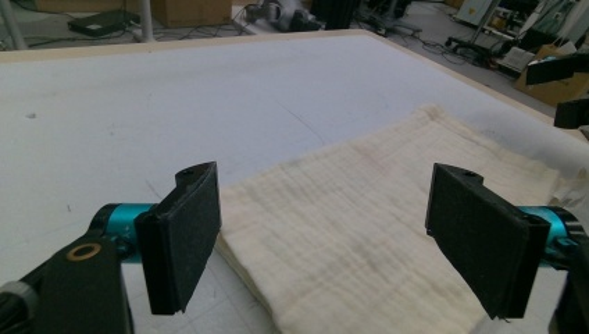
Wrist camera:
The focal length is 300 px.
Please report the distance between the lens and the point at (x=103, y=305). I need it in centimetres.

4.9 cm

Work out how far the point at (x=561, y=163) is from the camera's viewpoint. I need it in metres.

0.326 m

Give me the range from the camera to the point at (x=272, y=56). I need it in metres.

0.392 m

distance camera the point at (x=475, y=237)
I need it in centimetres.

7.7 cm

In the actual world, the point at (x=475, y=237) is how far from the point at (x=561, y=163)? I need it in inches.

13.8 in

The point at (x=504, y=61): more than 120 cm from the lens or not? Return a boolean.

true

